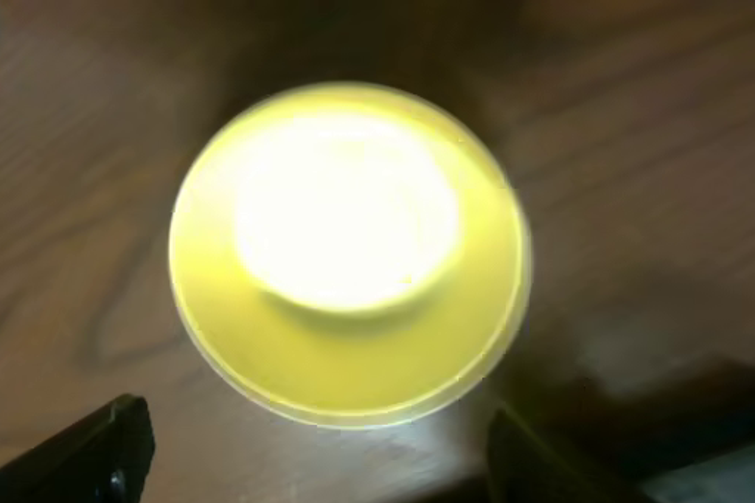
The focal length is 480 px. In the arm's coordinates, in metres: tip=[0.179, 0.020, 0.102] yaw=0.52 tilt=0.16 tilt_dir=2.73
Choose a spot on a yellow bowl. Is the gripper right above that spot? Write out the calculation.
Yellow bowl: at (357, 354)
Going straight down, the gripper lands at: (341, 265)
Offset right in the image ~ 0.009 m
Offset up in the image ~ -0.033 m
Image right, in the arm's axes = (cos(yaw), sin(yaw)) = (cos(0.52), sin(0.52)) = (0.868, 0.497)
Image up, in the arm's axes = (-sin(yaw), cos(yaw)) = (-0.497, 0.868)
Move = offset right * image right + offset up * image up = 0.009 * (0.868, 0.497) + (-0.033) * (-0.497, 0.868) = (0.024, -0.024) m
Goal = tip + move = (0.179, 0.020) + (0.024, -0.024) = (0.203, -0.004) m
Distance to move = sqrt(0.024**2 + (-0.024)**2) = 0.034 m
Lined up (within 0.02 m)? 0.034 >= 0.02, so no
